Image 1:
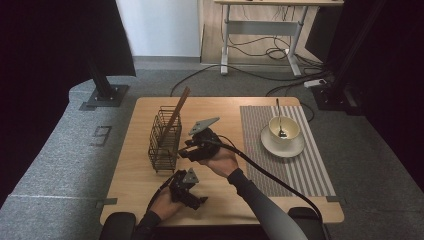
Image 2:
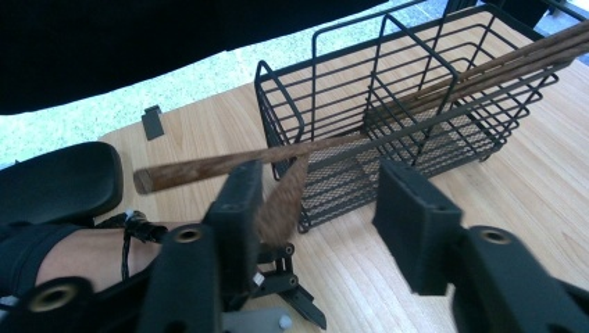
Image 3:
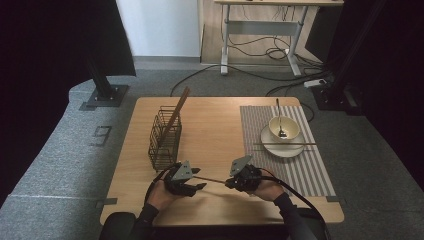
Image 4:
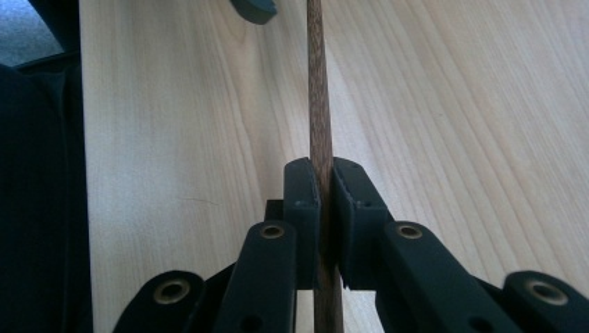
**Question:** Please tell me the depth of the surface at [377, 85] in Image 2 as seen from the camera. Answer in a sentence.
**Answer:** That's 38.2 cm.

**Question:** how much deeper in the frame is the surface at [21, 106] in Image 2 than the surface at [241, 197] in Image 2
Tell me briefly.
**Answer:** by 100.2 cm

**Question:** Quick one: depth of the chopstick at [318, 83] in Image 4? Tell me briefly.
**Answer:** About 10.0 cm from the camera.

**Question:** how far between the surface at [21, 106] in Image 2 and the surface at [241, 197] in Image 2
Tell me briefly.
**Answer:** Estimated: 141.2 cm.

